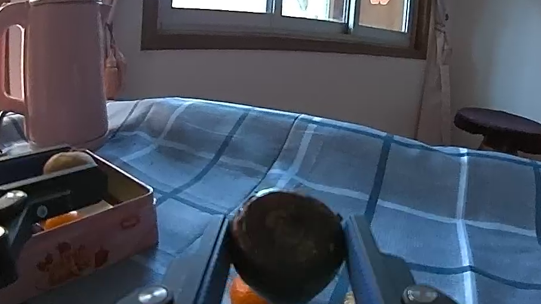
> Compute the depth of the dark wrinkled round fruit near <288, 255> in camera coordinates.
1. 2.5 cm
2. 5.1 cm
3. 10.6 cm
3.
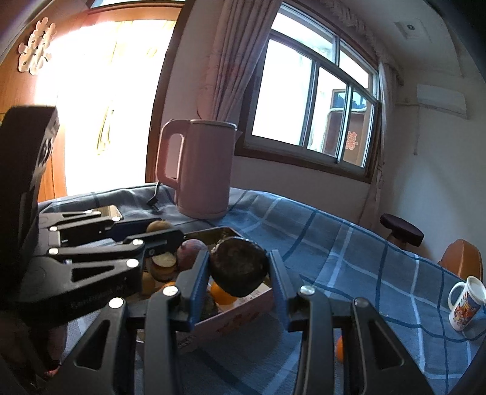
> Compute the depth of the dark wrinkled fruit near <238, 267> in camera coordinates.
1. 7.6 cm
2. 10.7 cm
2.
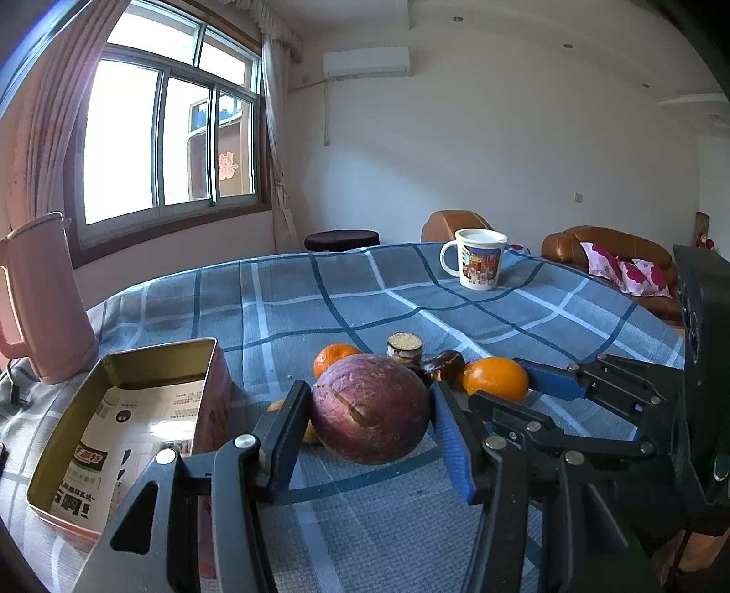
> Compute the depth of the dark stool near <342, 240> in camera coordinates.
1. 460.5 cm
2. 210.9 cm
2.
